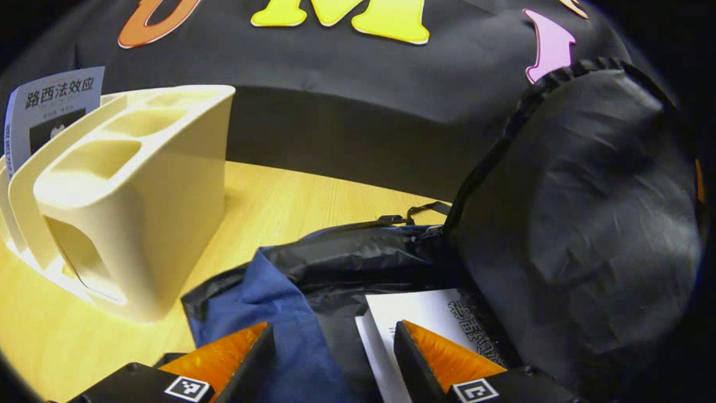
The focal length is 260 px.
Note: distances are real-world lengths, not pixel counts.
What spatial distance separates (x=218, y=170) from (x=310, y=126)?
0.729 ft

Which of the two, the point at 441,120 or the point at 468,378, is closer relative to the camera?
the point at 468,378

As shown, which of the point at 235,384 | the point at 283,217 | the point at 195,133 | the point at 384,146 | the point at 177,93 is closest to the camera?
the point at 235,384

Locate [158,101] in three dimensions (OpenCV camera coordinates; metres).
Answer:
(-0.218, -0.138, 0.190)

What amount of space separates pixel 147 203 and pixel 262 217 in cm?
19.9

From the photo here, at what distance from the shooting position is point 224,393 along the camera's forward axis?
0.171 feet

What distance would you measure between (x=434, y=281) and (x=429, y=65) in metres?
0.41

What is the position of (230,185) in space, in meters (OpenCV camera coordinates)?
(-0.209, -0.036, 0.371)

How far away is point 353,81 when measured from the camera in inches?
15.39

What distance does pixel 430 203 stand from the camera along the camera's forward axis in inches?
19.19

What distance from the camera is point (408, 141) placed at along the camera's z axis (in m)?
0.44

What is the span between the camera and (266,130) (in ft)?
1.37

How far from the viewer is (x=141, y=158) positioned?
0.10 metres

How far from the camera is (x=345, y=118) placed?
41.9cm

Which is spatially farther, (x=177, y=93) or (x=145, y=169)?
(x=177, y=93)

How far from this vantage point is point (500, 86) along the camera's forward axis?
36.7 centimetres

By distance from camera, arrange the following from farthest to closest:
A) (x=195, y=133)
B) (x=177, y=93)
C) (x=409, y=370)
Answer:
(x=177, y=93), (x=195, y=133), (x=409, y=370)

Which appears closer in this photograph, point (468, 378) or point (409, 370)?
point (468, 378)

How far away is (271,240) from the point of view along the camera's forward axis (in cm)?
27.7

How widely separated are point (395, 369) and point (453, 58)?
1.692ft

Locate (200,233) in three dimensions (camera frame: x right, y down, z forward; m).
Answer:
(-0.167, 0.035, 0.223)

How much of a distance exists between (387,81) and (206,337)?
1.526ft

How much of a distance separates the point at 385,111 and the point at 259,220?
296 millimetres
